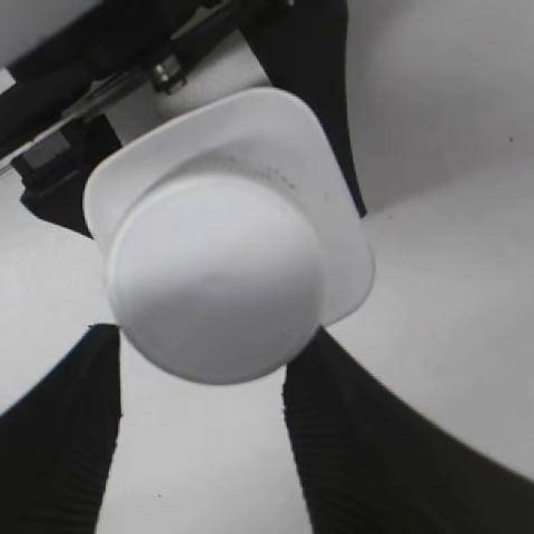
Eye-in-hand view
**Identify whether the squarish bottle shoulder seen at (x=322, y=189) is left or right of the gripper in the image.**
right

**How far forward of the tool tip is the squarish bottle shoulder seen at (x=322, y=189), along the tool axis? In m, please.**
0.010

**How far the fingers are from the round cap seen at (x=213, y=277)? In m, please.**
0.032

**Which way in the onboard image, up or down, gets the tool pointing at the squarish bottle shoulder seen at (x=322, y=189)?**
up

